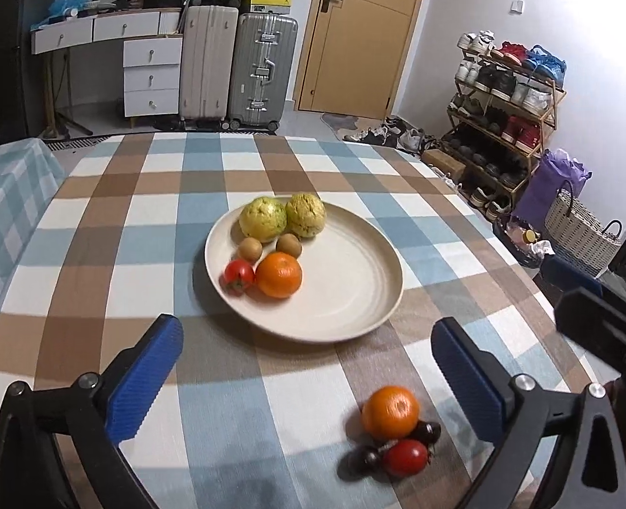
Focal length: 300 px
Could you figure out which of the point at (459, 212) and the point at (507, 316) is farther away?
The point at (459, 212)

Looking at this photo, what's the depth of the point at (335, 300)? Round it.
0.29 m

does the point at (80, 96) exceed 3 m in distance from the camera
No

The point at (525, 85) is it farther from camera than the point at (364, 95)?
No

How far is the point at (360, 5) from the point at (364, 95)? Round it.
0.83 m

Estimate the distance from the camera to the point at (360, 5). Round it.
1.72 m

